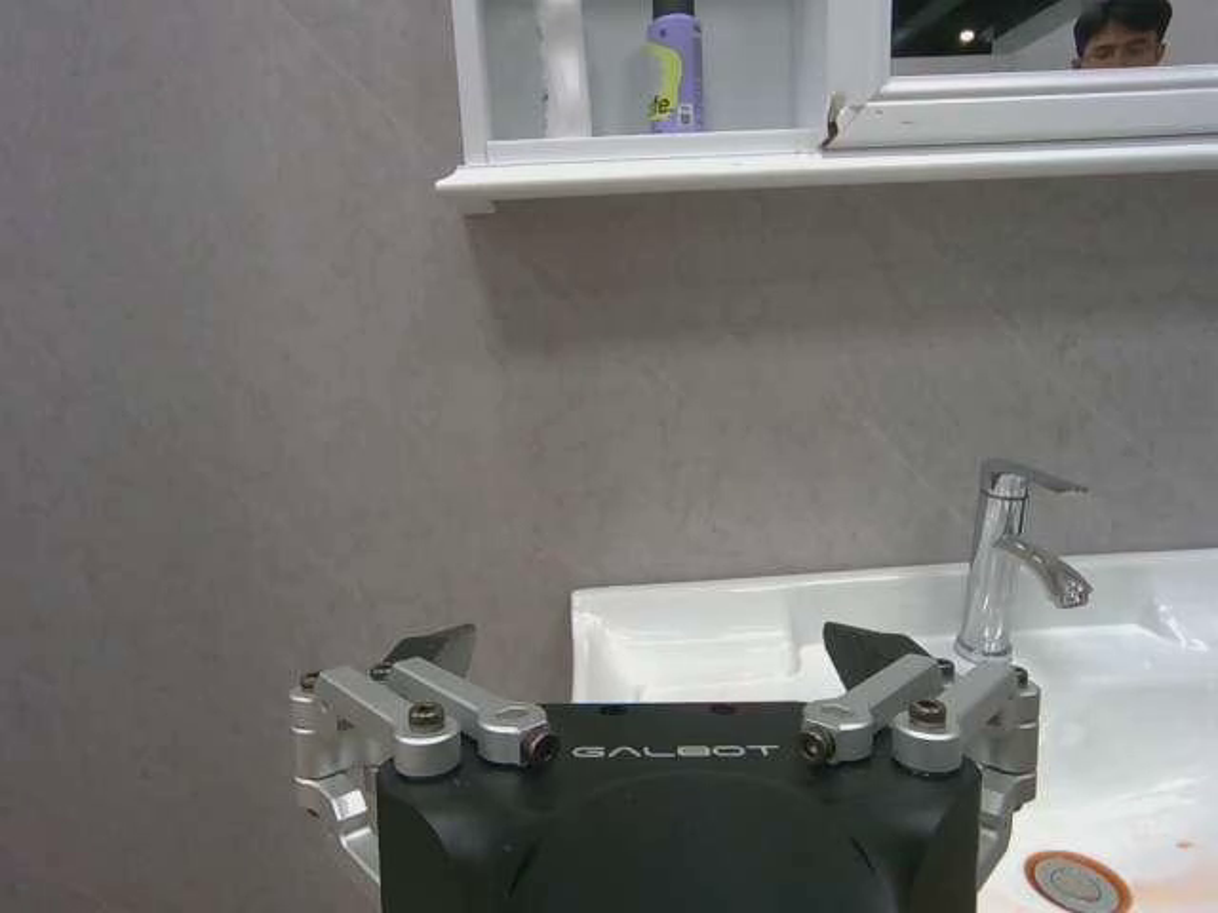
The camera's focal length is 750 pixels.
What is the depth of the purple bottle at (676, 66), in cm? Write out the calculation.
True span: about 3.6 cm
Endpoints: (656, 67), (701, 65)
Span in pixels = sqrt((701 - 656)^2 + (67 - 65)^2) = 45 px
Distance = focal length * true span / span in pixels = 750 * 3.6 / 45 = 60.0 cm
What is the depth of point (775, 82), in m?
0.65
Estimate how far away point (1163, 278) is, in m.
0.70
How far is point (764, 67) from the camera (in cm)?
64.7
